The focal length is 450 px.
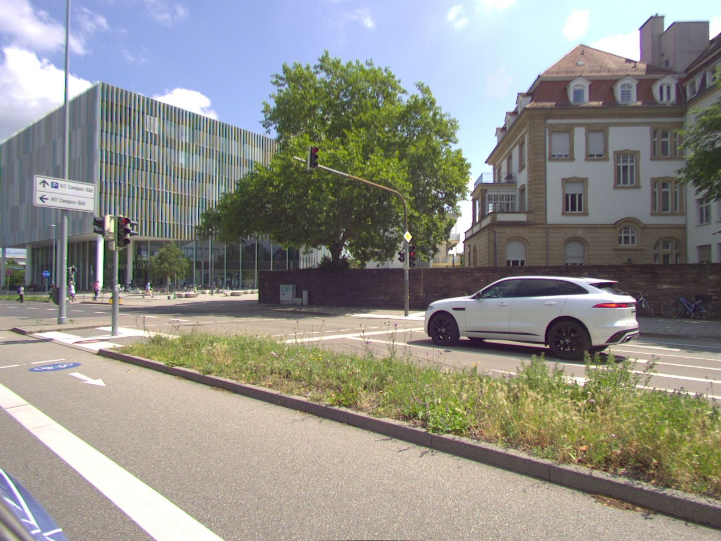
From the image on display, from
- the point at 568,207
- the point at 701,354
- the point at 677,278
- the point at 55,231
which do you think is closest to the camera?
the point at 701,354

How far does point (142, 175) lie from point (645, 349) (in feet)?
228

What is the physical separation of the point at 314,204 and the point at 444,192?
33.4 feet

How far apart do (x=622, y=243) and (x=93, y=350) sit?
37.1 m

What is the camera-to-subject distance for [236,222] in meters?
25.9

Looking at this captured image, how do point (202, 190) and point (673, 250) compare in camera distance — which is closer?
point (673, 250)

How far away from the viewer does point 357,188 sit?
75.9 feet

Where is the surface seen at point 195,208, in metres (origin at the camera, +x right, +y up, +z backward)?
(-26.30, 9.73, -72.62)

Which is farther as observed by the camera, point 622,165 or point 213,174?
point 213,174

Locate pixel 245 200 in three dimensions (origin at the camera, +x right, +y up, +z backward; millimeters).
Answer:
(-6640, 3914, -26167)

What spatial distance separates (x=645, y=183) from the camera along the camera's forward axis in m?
35.2

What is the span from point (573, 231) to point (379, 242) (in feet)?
56.2

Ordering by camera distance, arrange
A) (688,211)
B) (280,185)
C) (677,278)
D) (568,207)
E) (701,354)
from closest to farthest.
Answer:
1. (701,354)
2. (677,278)
3. (280,185)
4. (688,211)
5. (568,207)

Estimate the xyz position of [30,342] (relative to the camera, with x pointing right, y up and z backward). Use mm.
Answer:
(-8262, -1751, -11504)

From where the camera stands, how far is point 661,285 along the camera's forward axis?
19.0 metres

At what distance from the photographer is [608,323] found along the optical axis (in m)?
8.31

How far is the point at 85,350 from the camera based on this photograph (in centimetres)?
962

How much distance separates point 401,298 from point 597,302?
58.6 ft

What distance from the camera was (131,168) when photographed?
65.0m

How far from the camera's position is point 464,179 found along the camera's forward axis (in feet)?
94.8

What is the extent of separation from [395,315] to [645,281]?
1130cm

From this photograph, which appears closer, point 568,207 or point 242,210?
point 242,210

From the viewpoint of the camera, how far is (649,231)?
35.0 m
